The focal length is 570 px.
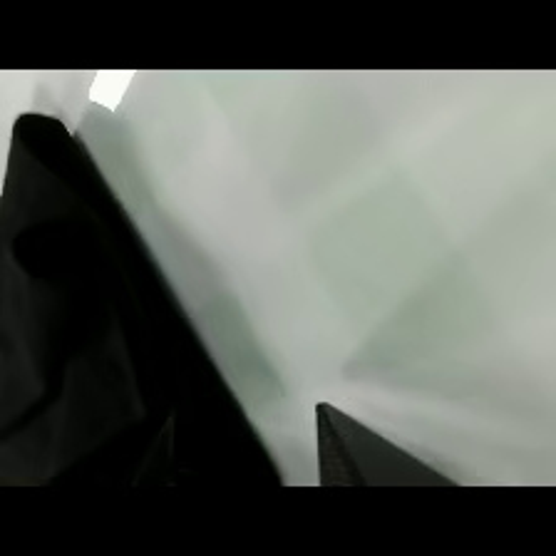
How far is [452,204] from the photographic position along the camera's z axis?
12.4 centimetres

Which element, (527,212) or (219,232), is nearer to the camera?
(527,212)

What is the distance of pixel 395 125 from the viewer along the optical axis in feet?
0.411

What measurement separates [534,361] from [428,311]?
2.6 centimetres

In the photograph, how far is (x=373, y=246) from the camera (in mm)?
143

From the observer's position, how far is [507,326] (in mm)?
127

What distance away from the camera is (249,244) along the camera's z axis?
0.580 feet

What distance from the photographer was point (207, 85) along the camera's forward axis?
160 millimetres

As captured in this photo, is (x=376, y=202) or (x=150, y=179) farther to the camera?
(x=150, y=179)

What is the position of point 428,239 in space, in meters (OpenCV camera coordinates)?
(0.043, -0.016, 0.132)

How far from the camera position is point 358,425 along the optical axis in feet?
0.555

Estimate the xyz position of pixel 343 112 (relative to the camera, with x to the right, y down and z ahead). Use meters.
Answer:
(0.024, -0.046, 0.133)

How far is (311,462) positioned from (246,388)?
35 mm

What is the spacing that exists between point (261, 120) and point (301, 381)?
0.272 feet

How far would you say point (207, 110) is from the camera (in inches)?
6.48

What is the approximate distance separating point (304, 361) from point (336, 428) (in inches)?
0.94

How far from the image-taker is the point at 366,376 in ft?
0.542

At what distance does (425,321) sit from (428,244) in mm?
21

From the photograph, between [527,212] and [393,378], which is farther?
[393,378]

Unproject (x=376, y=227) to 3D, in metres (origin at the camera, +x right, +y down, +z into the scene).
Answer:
(0.033, -0.020, 0.140)

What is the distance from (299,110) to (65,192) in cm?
10.4
